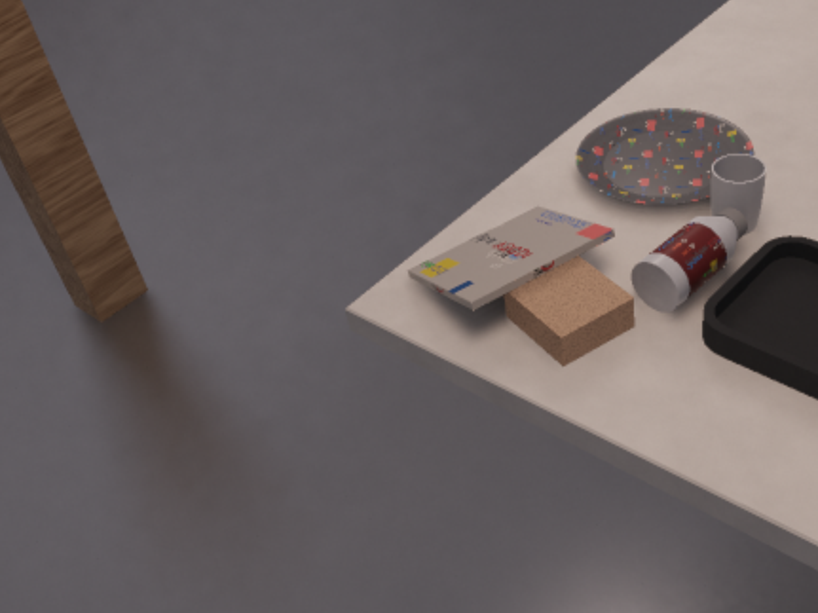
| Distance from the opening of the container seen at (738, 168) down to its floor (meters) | 0.06 |
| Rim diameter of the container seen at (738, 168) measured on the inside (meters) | 0.04 |
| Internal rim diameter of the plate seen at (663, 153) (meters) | 0.17 |
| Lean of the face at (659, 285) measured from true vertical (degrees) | 0 |
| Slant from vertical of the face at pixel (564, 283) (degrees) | 90 |
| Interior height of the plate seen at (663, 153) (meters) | 0.01 |
